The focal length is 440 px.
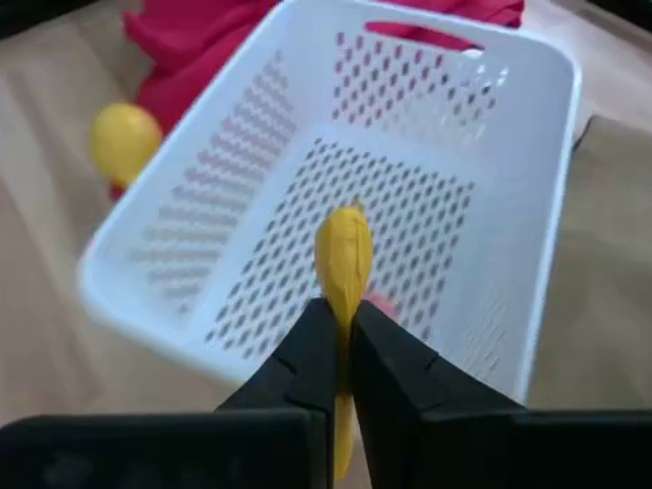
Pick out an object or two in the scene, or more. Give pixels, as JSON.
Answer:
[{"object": "white tupperware", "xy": [325, 205]}]

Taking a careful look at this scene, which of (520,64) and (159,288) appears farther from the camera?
(520,64)

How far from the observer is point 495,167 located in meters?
0.257

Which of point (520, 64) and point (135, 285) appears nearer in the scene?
point (135, 285)

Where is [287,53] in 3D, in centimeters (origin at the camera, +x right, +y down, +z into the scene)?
(-2.1, -10.4, 23.9)

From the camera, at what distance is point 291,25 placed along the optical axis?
0.759 ft

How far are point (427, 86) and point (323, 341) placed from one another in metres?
0.201

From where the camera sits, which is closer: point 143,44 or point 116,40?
point 143,44

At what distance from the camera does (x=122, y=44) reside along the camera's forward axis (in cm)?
35.3

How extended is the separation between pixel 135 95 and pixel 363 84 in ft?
0.576

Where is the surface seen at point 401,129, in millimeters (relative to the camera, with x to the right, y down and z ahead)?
(46, -70, 272)

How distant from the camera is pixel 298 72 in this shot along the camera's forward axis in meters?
0.253

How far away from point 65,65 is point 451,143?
0.993 ft

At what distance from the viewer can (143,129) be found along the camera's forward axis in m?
0.255

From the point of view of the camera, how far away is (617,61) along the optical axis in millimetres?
330

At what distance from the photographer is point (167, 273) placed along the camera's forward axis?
0.195 m

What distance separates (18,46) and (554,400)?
0.456 meters

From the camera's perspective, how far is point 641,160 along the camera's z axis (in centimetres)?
25.3
